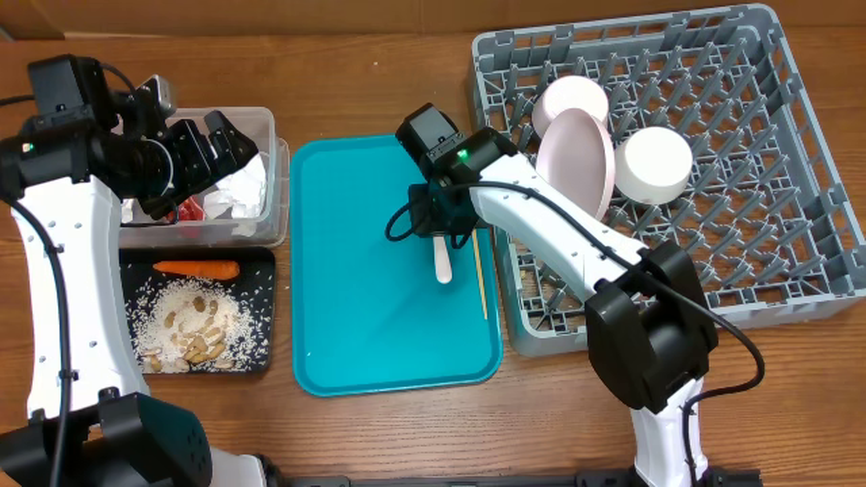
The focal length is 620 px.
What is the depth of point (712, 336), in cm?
52.0
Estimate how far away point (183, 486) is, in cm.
44.1
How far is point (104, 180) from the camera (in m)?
0.486
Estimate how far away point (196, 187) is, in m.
0.646
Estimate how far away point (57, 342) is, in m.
0.415
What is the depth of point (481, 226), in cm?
79.6
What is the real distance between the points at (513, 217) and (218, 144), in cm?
31.8
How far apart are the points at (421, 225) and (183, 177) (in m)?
0.287
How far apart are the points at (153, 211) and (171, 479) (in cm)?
32.7
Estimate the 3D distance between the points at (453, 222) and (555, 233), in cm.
24.0
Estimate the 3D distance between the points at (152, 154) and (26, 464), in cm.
31.0
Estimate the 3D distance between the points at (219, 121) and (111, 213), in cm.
19.7
